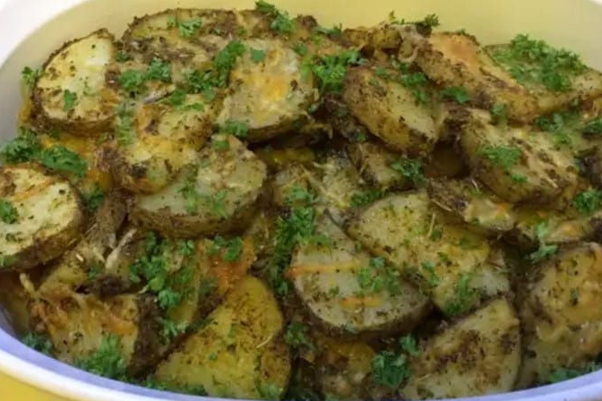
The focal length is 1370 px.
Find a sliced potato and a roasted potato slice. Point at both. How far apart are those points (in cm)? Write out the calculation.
Sliced potato: at (581, 306), depth ~ 38.8 cm
Roasted potato slice: at (428, 250), depth ~ 40.4 cm
Offset in the image plane ~ 4.5 cm
Depth offset = 40.4 - 38.8 = 1.6 cm
Straight-line distance = sqrt(offset in the image plane**2 + depth offset**2) = sqrt(4.5**2 + 1.6**2) = 4.8 cm
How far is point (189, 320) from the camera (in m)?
0.396
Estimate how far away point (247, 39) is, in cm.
44.9
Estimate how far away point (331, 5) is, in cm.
46.6
